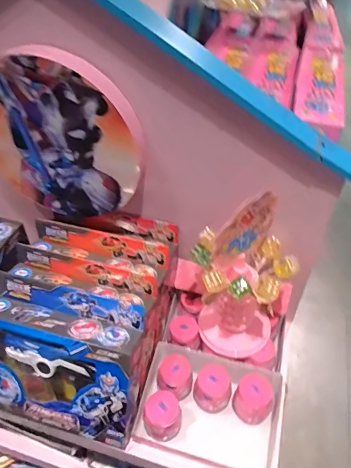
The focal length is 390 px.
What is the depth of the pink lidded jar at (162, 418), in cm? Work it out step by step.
Edge pixels: (162, 389), (162, 441)
Physical size ≈ 8.7 cm
Size in the image = 441 - 389 = 52 px
Depth = focal length × physical size / size in the image = 390 × 8.7 / 52 = 65.2 cm
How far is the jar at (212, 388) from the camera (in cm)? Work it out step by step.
Edge pixels: (212, 363), (212, 413)
Physical size ≈ 8.9 cm
Size in the image = 413 - 363 = 50 px
Depth = focal length × physical size / size in the image = 390 × 8.9 / 50 = 69.4 cm
